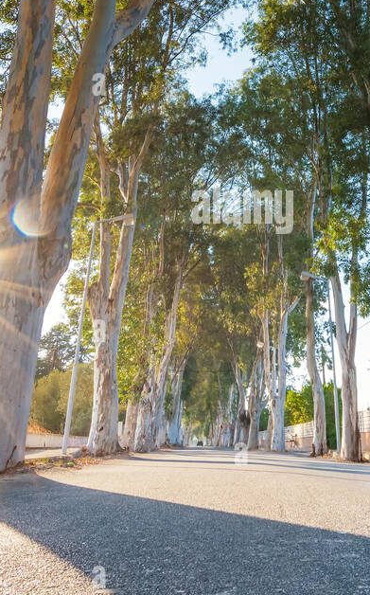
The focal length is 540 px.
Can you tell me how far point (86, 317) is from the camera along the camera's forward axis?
68.6 ft

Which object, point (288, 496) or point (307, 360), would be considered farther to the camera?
point (307, 360)

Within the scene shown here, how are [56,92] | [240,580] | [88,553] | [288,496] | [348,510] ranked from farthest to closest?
1. [56,92]
2. [288,496]
3. [348,510]
4. [88,553]
5. [240,580]

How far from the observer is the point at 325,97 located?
16889mm

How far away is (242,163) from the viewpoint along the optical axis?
22.4 m

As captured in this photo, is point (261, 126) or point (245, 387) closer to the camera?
point (261, 126)

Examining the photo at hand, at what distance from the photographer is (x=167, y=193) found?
22.0 m

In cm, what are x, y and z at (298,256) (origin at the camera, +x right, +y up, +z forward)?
(408, 154, 1874)

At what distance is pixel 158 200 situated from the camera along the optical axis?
21612 mm

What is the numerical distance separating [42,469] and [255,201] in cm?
1653

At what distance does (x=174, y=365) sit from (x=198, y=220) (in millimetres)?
13701

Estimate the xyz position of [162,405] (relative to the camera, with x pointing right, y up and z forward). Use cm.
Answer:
(-105, -550, 2941)

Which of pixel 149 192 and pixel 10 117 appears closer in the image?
pixel 10 117

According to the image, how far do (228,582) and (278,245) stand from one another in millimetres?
23866

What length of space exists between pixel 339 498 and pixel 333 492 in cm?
64

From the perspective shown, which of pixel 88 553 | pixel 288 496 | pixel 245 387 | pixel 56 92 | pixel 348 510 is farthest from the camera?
pixel 245 387

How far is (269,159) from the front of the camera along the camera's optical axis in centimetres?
2221

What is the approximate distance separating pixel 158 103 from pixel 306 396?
144ft

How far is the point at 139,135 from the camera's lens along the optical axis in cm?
1564

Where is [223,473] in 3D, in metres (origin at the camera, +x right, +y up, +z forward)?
(0.73, -3.02, 9.74)

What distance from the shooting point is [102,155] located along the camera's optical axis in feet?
52.2

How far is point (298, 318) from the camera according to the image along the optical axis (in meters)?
30.5

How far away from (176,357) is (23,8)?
91.7ft
